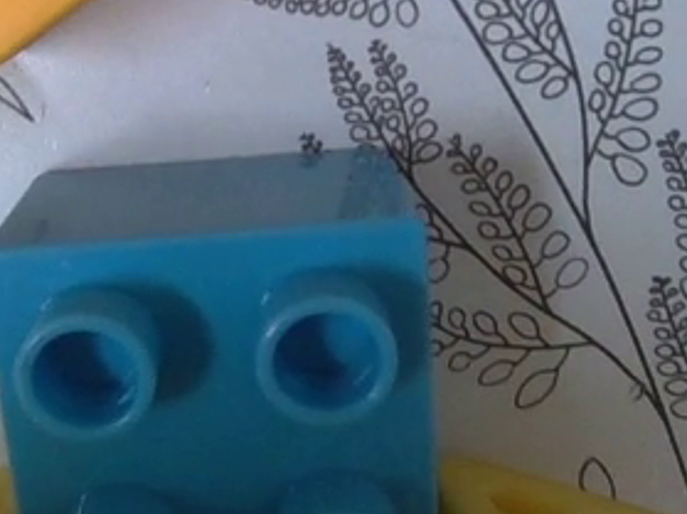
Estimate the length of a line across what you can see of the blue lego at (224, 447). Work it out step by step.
True size ≈ 3.1 cm
Edges: (12, 458), (435, 438)
Size in the image = sqrt((435 - 12)^2 + (458 - 438)^2) = 423 px
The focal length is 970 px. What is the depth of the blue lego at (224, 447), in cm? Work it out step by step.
Distance = focal length * true size / size in the image = 970 * 3.1 / 423 = 7.1 cm
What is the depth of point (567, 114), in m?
0.08
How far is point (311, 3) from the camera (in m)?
0.08
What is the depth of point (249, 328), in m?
0.07
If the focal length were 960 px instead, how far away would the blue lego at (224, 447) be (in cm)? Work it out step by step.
Distance = focal length * true size / size in the image = 960 * 3.1 / 423 = 7.0 cm
